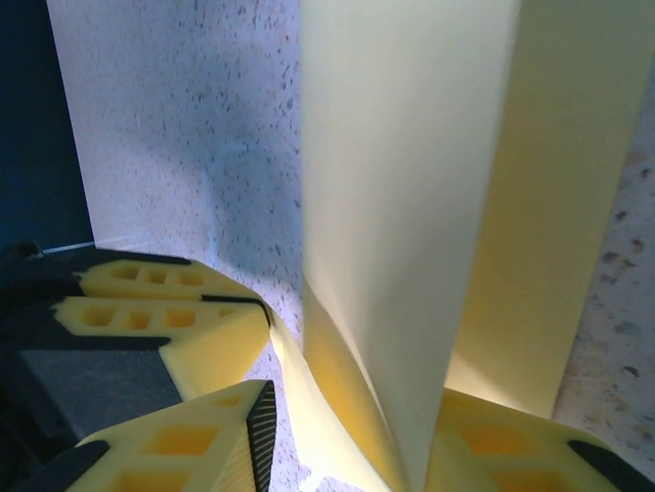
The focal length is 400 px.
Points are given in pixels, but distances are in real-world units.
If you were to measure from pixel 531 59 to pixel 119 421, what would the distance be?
140 mm

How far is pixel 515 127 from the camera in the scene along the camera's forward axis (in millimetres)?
81

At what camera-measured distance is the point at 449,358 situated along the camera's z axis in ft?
0.35

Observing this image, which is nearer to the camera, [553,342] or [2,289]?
[553,342]

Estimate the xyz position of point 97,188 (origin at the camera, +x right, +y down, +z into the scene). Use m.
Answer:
(-0.282, -0.076, 0.486)

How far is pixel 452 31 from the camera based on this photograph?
3.43 inches

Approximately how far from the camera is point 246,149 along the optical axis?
0.560 feet

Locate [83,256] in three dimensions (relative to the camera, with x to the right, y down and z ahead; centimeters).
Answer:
(-9.0, 0.2, 14.6)

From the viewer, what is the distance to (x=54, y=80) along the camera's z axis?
53.2cm

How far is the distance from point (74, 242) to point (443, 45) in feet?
2.21

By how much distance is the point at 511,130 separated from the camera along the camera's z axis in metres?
0.08

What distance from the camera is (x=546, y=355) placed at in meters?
0.09

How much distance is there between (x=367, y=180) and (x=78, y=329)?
0.301 ft

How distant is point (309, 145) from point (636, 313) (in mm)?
100

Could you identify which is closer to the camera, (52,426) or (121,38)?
(52,426)

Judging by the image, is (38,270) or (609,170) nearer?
(609,170)

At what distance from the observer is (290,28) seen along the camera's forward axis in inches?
5.16
